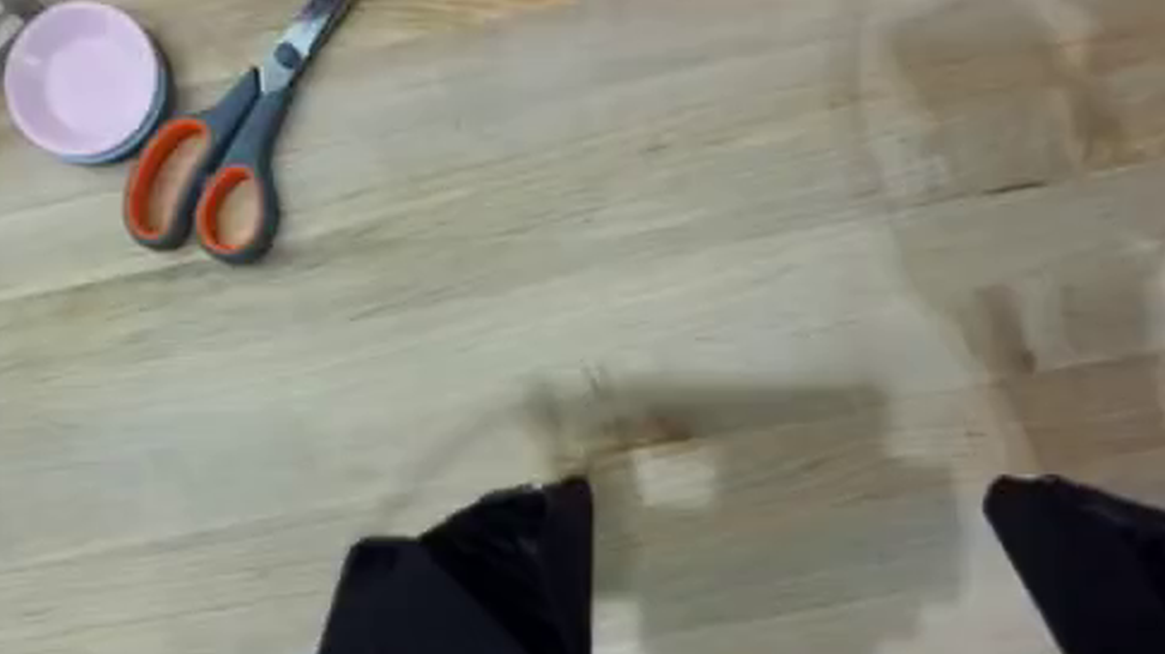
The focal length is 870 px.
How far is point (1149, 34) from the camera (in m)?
0.421
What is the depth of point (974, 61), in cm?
42.7
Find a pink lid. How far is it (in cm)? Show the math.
Location: (85, 70)
Edge pixels: (13, 45), (146, 112)
Apparent size = sqrt((146 - 13)^2 + (112 - 45)^2) = 149 px
Real size ≈ 7.7 cm
Depth = focal length * real size / apparent size = 870 * 7.7 / 149 = 45.0 cm
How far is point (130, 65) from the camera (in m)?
0.443
